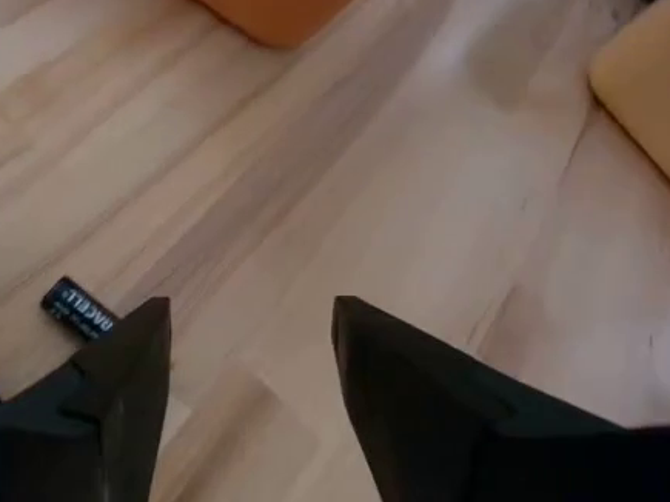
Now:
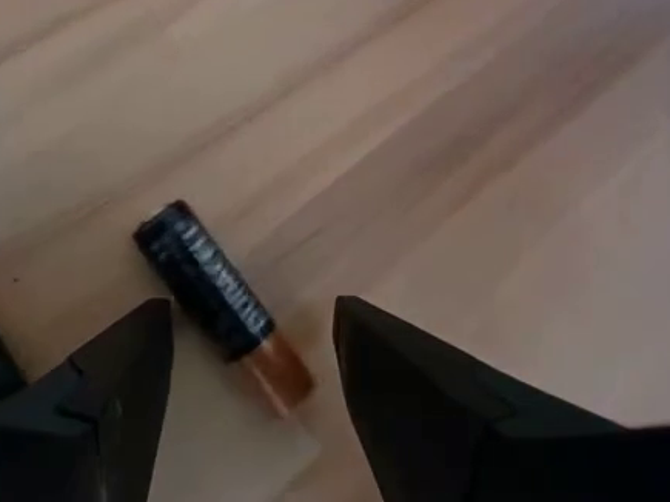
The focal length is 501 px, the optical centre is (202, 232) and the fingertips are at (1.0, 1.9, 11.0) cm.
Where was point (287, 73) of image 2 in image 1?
[135, 183]
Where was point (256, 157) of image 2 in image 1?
[119, 239]
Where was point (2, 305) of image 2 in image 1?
out of view
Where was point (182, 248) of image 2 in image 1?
[69, 306]
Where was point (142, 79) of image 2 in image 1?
[42, 200]
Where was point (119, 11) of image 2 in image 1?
[24, 159]
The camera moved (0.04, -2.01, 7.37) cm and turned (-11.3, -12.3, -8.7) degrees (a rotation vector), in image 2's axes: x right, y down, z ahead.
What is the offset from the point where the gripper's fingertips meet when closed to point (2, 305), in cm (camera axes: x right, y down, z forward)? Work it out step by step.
In image 1: out of view, so can't triangulate
Depth by eye ≈ 10.3 cm
Right of the camera = (x − centre x) × depth ÷ focal length = (2 − 202) × 10.3 ÷ 501 = -4.1 cm
Down from the camera = (y − centre y) × depth ÷ focal length = (305 − 232) × 10.3 ÷ 501 = 1.5 cm
From the fingertips = (right, down, depth) − fingertips = (-4.1, 1.5, 10.3) − (1.0, 1.9, 11.0) = (-5.1, -0.4, -0.7) cm
Is that point where the fingertips would close? no
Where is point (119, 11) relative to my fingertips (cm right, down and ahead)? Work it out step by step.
In image 1: (24, 159)
Lens distortion: small
Without the rotation = (24, 159) rotated by (11.3, 12.3, 8.7) degrees = (152, 41)
Parallax in x = 152 − 119 = 33 px
Pixels from centre = 152 − 202 = -50 px
Depth = (focal length × move right − pixels from centre × move ahead) ÷ parallax = (501 × 0.04 − (-50) × 7.37) ÷ 33 = (20.04 − (-368.5)) ÷ 33 = 388.54 ÷ 33 = 11.8 cm
Right of the camera = (x − centre x) × depth ÷ focal length = (119 − 202) × 11.8 ÷ 501 = -2.0 cm
Down from the camera = (y − centre y) × depth ÷ focal length = (11 − 232) × 11.8 ÷ 501 = -5.2 cm
From the fingertips = (right, down, depth) − fingertips = (-2.0, -5.2, 11.8) − (1.0, 1.9, 11.0) = (-3.0, -7.1, 0.8) cm
Is that point where the fingertips would close? no
